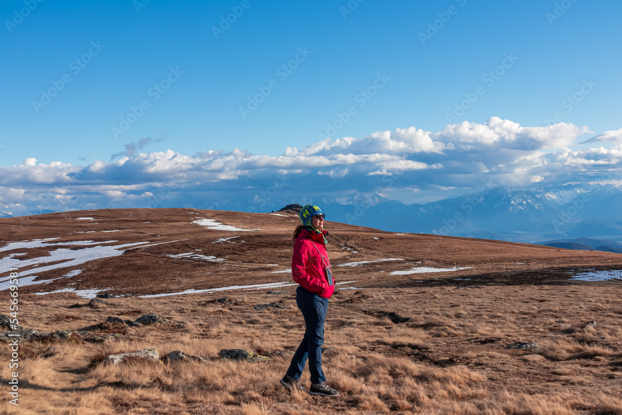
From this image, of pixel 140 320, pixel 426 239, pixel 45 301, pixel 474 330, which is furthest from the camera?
pixel 426 239

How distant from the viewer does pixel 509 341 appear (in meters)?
12.3

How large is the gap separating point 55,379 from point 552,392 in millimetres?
9777

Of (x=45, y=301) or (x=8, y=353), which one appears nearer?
(x=8, y=353)

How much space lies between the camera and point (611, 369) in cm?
862

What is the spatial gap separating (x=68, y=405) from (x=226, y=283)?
32079mm

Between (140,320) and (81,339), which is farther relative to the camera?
(140,320)

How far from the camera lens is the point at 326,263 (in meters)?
6.59

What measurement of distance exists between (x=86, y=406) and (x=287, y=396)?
10.8 ft

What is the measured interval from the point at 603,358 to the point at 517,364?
221 centimetres

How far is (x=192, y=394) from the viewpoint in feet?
23.0

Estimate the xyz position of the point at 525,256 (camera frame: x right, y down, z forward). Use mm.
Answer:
(30399, 6971, 52625)

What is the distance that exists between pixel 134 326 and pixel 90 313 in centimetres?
683

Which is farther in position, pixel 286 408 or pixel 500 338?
pixel 500 338

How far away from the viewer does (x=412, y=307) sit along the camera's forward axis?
2103 centimetres

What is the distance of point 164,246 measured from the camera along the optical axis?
57.4m

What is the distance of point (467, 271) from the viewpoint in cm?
3897

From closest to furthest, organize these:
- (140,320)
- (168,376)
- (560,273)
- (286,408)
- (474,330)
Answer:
(286,408) → (168,376) → (474,330) → (140,320) → (560,273)

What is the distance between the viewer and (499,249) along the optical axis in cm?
6331

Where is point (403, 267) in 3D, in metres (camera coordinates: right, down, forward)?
(10.93, 7.07, 43.91)

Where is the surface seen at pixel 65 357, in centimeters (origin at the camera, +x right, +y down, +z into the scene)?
(-612, 374, 926)

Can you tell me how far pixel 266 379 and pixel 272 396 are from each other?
0.85 meters

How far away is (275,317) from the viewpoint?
1914cm
